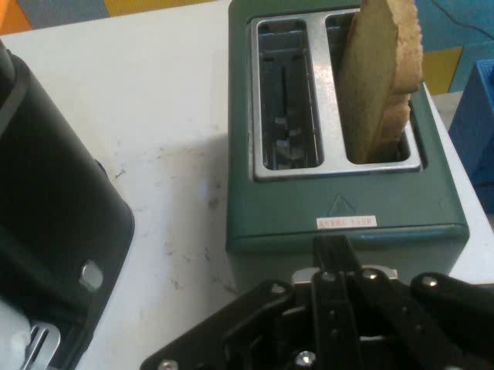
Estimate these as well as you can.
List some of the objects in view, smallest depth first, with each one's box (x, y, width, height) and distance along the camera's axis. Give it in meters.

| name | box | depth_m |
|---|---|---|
| green toaster | [226, 0, 243, 291] | 0.259 |
| bread slice | [337, 0, 86, 163] | 0.281 |
| black coffee machine | [0, 42, 134, 328] | 0.332 |
| blue plastic crate | [449, 59, 45, 154] | 0.833 |

